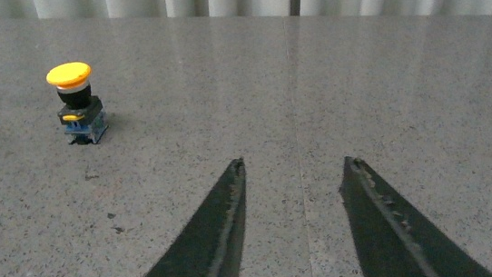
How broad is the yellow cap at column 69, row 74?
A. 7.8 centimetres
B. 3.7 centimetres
B. 3.7 centimetres
